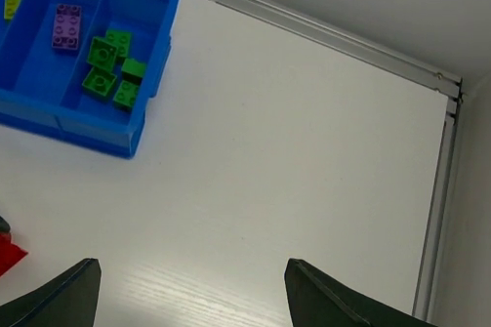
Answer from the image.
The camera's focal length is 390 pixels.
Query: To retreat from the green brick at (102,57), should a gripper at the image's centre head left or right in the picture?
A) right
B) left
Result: A) right
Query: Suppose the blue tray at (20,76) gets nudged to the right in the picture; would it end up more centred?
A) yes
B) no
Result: A) yes
